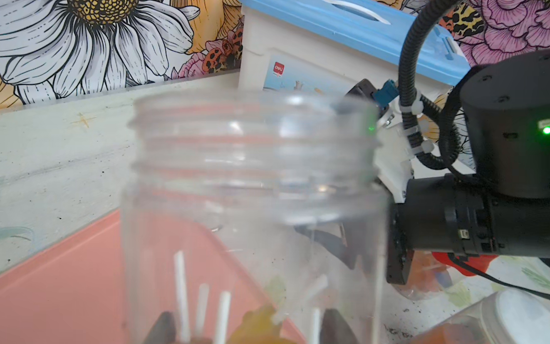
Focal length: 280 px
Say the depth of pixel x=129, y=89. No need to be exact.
49 cm
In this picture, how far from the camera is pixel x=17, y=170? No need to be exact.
31 cm
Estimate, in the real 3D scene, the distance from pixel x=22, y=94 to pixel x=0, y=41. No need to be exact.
8 cm
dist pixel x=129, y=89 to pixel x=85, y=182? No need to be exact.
23 cm
